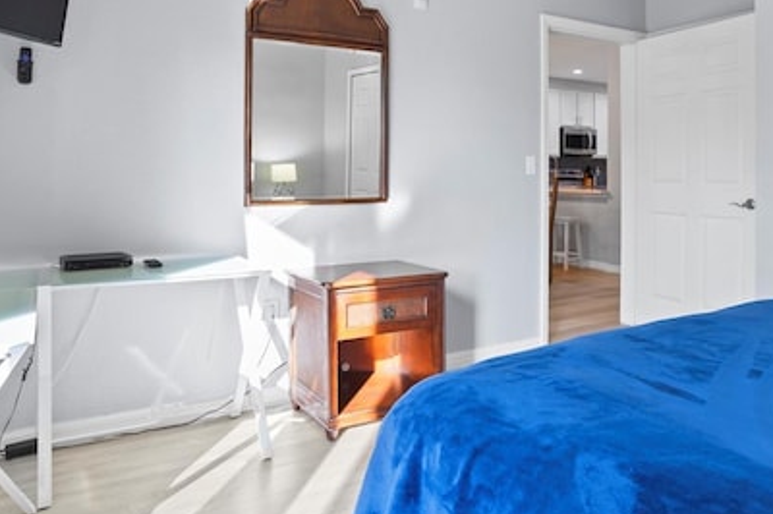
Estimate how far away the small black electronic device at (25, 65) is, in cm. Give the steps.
Opposite edges: (25, 46), (24, 85)
True size: about 14.9 cm
Apparent size = sqrt((25 - 24)^2 + (85 - 46)^2) = 39 px
Focal length: about 670 px
Depth = focal length * true size / apparent size = 670 * 14.9 / 39 = 256.0 cm
